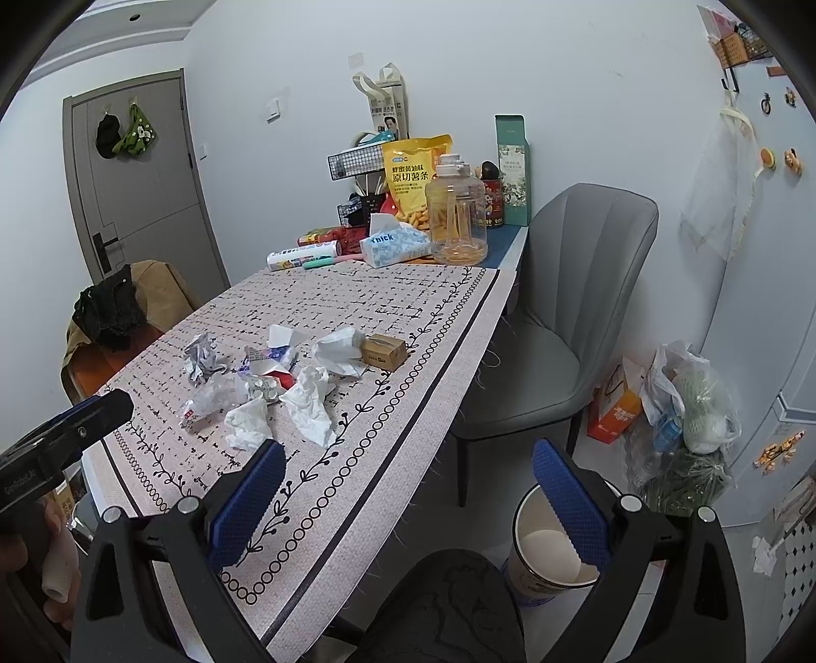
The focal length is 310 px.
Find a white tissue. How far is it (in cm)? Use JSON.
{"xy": [304, 399], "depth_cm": 30.1}
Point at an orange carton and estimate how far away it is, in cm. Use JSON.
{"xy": [616, 406], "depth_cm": 90.0}
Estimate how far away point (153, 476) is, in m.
0.251
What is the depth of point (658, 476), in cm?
67.4
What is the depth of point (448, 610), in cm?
26.0
